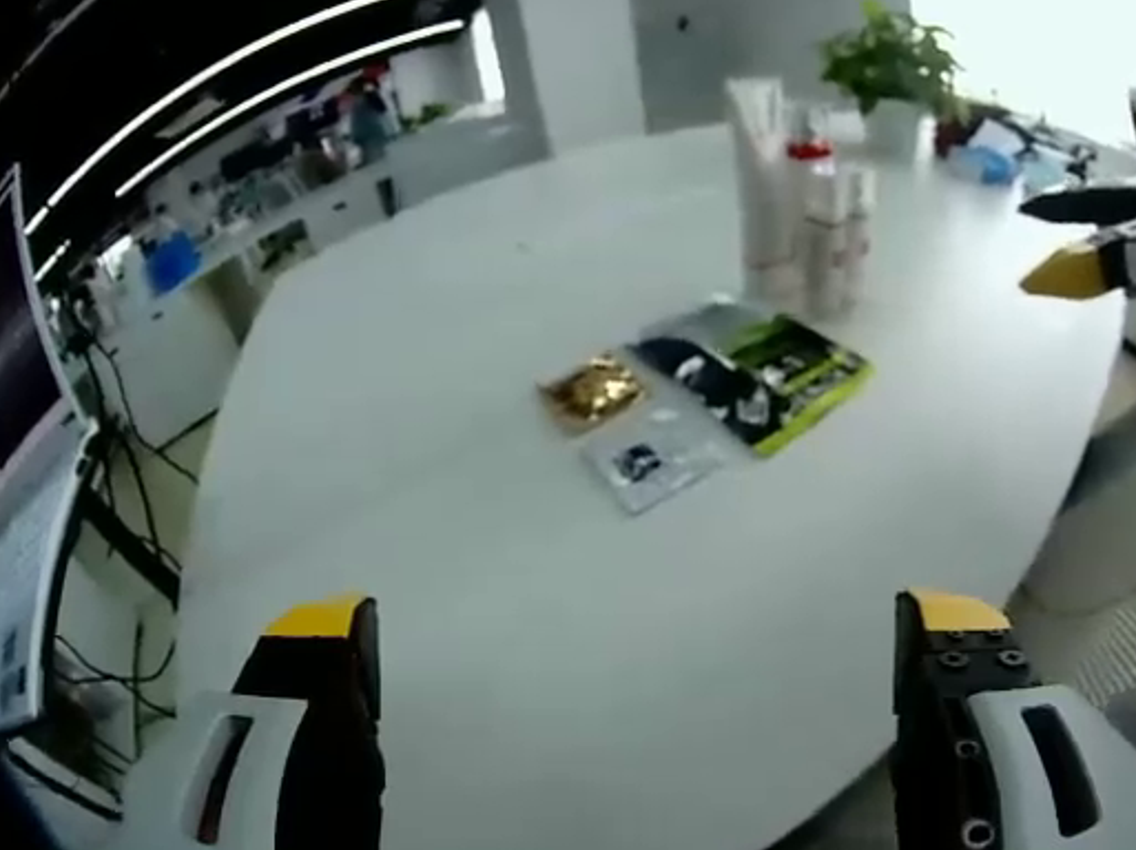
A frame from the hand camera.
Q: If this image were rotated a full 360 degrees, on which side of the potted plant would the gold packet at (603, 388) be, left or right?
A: left
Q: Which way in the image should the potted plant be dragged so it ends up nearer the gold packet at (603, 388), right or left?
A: left
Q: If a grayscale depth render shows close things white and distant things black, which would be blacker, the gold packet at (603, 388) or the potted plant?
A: the potted plant
